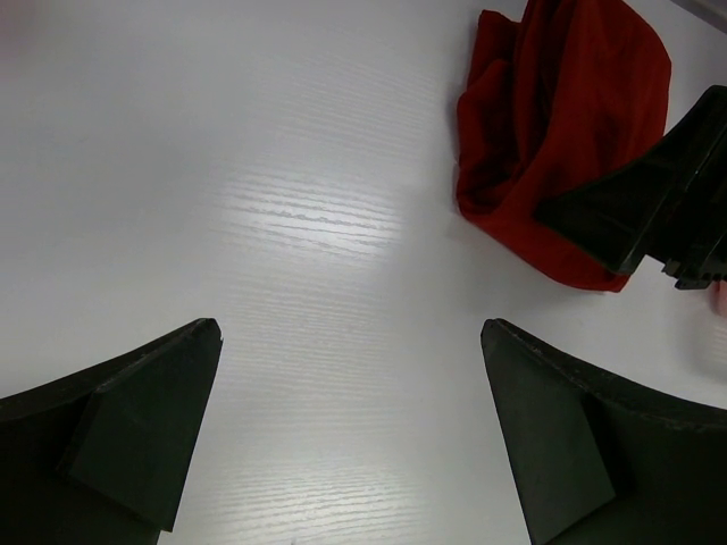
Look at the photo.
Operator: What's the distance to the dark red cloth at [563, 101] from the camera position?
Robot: approx. 289mm
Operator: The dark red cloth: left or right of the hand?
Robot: right
